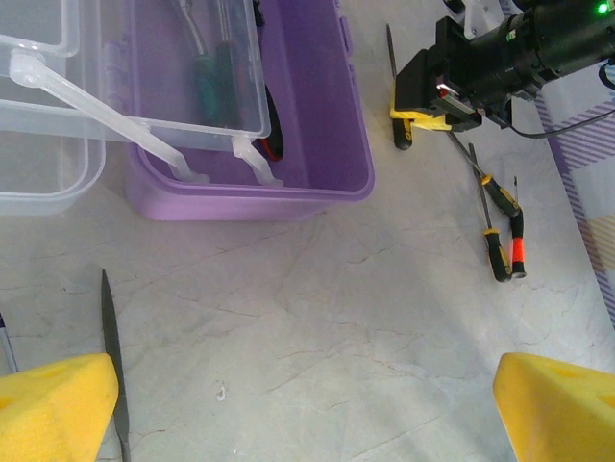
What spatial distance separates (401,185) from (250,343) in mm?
220

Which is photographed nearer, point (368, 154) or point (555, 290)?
point (368, 154)

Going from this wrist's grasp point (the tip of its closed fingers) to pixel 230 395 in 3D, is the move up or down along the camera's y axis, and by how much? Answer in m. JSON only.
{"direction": "down", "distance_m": 0.068}

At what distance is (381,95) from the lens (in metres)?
0.402

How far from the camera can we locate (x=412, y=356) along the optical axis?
12.81 inches

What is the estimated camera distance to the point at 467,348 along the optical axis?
36.5 cm

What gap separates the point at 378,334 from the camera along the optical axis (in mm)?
312

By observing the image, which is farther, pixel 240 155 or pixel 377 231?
pixel 377 231

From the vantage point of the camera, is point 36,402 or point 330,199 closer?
point 36,402

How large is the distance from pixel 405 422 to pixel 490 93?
0.277 m

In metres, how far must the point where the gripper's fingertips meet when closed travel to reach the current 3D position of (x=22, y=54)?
0.123

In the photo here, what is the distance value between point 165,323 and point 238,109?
0.134 metres

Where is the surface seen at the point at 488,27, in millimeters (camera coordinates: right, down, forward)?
(173, -189, 345)

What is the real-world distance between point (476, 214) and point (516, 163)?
0.496ft

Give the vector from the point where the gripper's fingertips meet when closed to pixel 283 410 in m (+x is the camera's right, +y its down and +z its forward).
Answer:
(-0.013, 0.085, 0.160)

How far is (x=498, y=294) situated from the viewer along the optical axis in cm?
41.7

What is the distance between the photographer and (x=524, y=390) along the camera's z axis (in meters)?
0.082

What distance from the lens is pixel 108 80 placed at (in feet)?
0.591

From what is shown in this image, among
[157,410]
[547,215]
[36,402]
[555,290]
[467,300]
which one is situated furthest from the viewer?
[547,215]

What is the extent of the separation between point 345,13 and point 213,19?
0.177 meters

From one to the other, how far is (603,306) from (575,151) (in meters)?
0.264

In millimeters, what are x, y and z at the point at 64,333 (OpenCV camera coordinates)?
(-128, 54, 201)

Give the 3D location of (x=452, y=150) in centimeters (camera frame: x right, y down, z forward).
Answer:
(17.8, -9.7, 44.5)

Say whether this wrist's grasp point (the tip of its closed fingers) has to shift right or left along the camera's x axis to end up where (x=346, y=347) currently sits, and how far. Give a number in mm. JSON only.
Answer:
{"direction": "right", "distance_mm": 34}

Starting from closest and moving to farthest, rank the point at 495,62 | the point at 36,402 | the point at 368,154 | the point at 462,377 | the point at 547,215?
the point at 36,402
the point at 368,154
the point at 495,62
the point at 462,377
the point at 547,215

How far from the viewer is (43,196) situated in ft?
0.574

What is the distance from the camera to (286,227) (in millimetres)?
294
